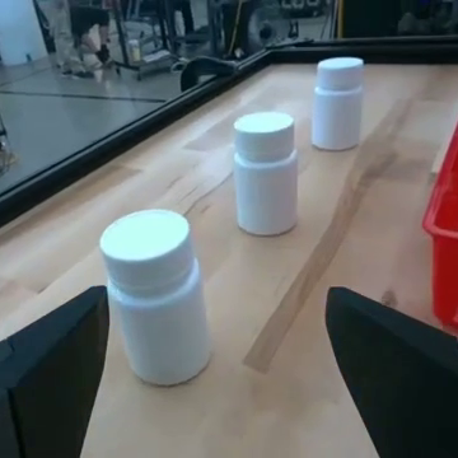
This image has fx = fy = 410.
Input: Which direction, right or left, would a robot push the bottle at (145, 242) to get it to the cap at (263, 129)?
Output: Right.
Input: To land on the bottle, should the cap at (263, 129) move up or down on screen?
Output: Down.
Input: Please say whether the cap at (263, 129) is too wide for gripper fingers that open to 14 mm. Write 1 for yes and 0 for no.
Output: 1
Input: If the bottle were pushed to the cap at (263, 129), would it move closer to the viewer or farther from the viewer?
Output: Farther.
